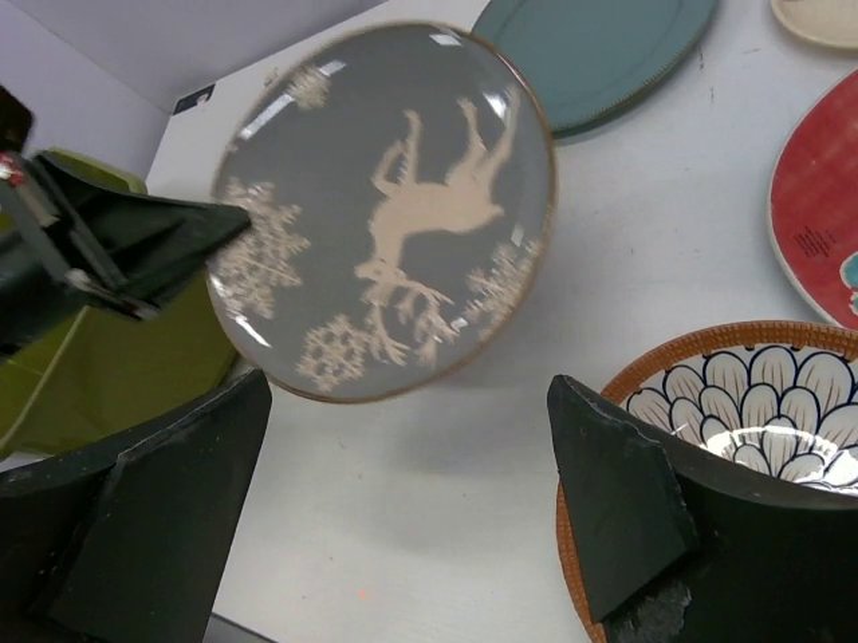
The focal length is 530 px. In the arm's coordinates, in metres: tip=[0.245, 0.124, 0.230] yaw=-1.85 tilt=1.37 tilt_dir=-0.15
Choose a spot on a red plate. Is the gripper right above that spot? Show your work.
Red plate: pixel (814, 181)
Where the gripper would land: (614, 490)
Gap right in the picture ≈ 0.143 m
Gap up in the picture ≈ 0.155 m
Picture right, in the arm's axes = (cos(yaw), sin(yaw)) = (cos(-1.85), sin(-1.85)) = (-0.276, -0.961)
Picture up, in the arm's axes = (-sin(yaw), cos(yaw)) = (0.961, -0.276)
Move = gap right · picture right + gap up · picture up = 0.143 · (-0.276, -0.961) + 0.155 · (0.961, -0.276) = (0.109, -0.180) m
New position = tip + move = (0.245, 0.124) + (0.109, -0.180) = (0.354, -0.056) m
Distance to move = √(0.109² + (-0.180)²) = 0.210 m
Lined up (within 0.02 m)? 0.210 ≥ 0.02, so no
